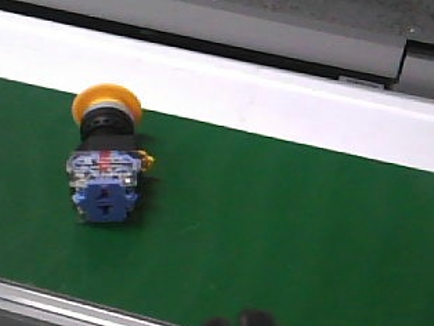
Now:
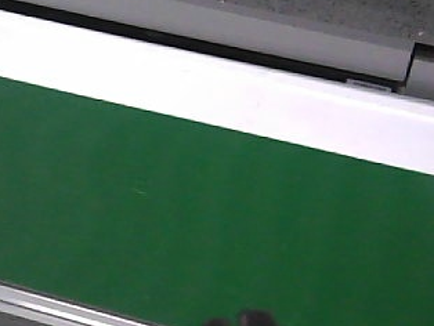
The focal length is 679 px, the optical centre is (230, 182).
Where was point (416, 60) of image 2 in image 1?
[408, 57]
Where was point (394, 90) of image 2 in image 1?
[387, 87]
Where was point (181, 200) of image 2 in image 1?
[174, 197]
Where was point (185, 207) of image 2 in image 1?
[178, 203]
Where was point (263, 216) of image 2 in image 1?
[255, 211]
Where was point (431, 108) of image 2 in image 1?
[424, 104]
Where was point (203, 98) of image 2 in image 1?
[197, 96]
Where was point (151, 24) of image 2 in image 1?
[144, 22]
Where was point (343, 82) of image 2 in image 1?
[335, 79]
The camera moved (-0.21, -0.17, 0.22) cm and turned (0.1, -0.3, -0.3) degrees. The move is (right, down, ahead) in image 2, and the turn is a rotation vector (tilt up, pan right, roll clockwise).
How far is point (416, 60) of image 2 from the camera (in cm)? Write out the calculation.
Same point in image 1: (408, 57)
Lens distortion: small
With the camera's turn undone = (408, 57) rotated by (-0.1, 0.3, 0.3) degrees = (412, 59)
Parallax in x = 412 - 416 = -4 px, too small to triangulate
Depth ≈ 55.6 cm
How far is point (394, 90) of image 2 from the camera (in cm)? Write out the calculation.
Same point in image 1: (387, 87)
Lens distortion: small
With the camera's turn undone = (387, 87) rotated by (-0.1, 0.3, 0.3) degrees = (391, 89)
Parallax in x = 391 - 394 = -3 px, too small to triangulate
Depth ≈ 58.0 cm
